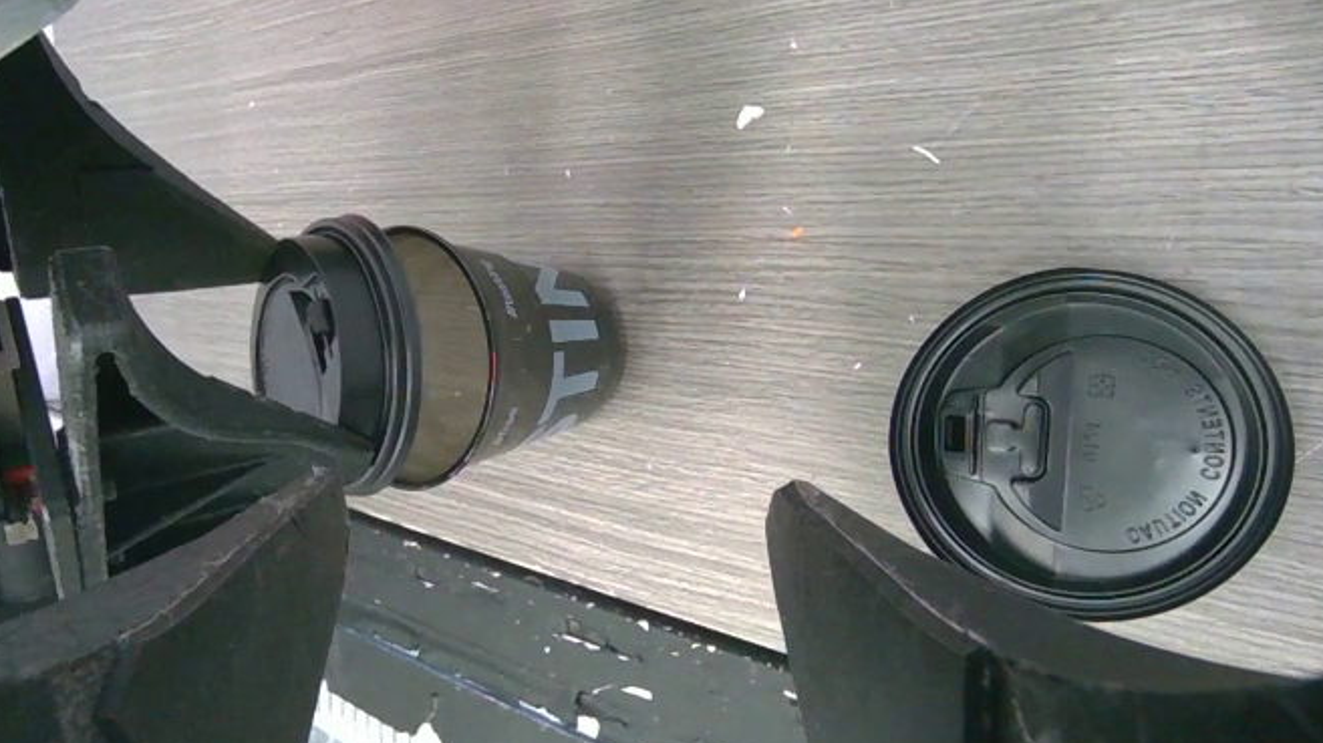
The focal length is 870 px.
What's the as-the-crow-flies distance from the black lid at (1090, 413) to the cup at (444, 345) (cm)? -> 18.0
